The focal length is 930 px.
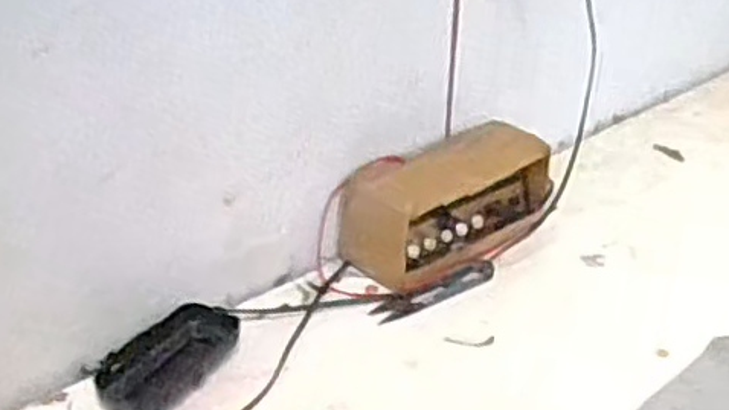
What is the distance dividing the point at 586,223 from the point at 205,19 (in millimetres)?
376

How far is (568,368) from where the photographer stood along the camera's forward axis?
65.5 cm

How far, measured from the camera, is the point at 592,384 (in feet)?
2.094

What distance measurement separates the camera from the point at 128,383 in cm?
63.0

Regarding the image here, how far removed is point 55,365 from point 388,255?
0.828ft

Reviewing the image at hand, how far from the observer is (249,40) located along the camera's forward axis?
657mm

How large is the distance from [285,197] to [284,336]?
109 mm

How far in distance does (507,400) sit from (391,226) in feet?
0.542

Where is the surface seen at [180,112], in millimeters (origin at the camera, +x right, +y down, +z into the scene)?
(-121, -60, 641)

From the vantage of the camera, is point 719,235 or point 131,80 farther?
point 719,235

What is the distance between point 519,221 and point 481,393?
20.8 centimetres

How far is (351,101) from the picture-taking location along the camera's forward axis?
728mm

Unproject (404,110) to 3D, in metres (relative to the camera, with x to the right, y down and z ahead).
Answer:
(0.034, -0.075, 0.766)

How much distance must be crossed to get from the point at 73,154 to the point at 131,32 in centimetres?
8.3

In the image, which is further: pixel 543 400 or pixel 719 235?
pixel 719 235

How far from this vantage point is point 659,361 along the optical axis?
0.658 m

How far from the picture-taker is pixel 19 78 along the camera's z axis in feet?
1.823

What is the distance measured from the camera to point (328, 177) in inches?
29.08

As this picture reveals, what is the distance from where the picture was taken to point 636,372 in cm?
64.8

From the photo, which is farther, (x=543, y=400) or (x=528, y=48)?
(x=528, y=48)

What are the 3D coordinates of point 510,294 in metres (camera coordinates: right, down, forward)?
(0.116, 0.072, 0.729)
